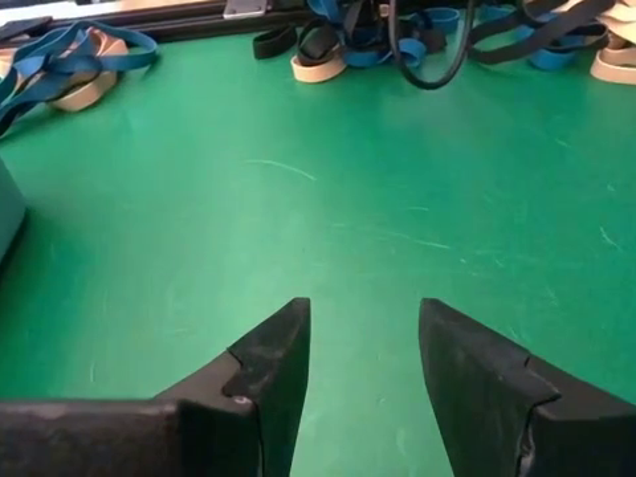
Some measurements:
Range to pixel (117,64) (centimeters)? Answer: Approximately 44.8 centimeters
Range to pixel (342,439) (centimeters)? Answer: Approximately 19.5 centimeters
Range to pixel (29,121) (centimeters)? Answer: Approximately 42.3 centimeters
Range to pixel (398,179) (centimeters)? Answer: Approximately 30.9 centimeters
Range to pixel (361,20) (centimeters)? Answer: Approximately 41.7 centimeters
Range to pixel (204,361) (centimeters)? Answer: Approximately 23.0 centimeters
